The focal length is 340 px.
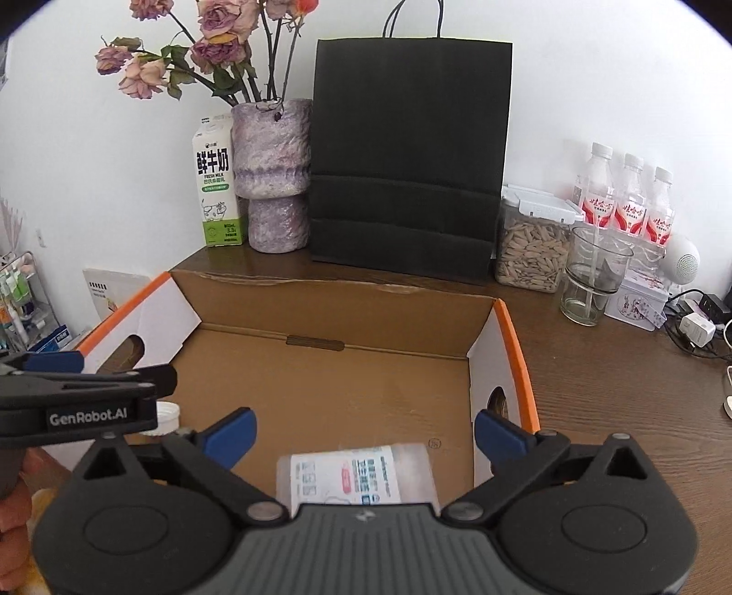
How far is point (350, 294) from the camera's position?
29.9cm

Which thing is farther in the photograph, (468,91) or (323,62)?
(323,62)

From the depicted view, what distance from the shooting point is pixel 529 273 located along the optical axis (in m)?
0.426

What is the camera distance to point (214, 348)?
1.055ft

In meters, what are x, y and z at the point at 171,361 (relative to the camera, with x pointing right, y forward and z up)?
(-0.196, 0.302, -0.031)

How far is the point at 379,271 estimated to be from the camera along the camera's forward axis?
0.477 metres

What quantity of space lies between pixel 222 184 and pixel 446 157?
35.7 cm

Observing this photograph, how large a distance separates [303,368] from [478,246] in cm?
27.2

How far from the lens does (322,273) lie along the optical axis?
1.548 ft

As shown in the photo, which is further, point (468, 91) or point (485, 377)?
point (468, 91)

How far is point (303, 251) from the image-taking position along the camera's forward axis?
53.0 centimetres

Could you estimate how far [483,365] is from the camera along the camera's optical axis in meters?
0.271

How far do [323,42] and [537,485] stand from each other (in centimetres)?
49.7

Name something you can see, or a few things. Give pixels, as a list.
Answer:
- white printed label (355, 474)
- glass (593, 279)
- plug (698, 330)

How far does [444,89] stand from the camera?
1.060ft

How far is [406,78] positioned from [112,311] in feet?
3.772

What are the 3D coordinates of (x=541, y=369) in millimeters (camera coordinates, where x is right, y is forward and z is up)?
(176, 310, -39)
